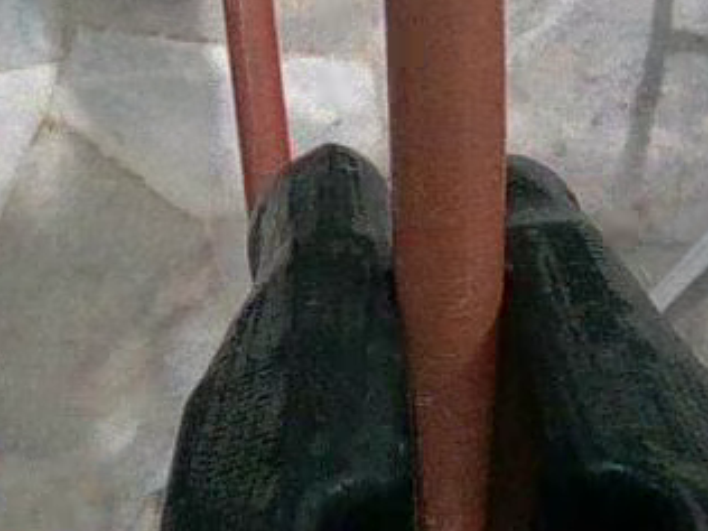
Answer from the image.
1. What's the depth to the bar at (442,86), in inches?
2.7 in
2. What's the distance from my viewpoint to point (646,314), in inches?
2.8 in
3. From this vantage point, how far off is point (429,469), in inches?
2.9 in
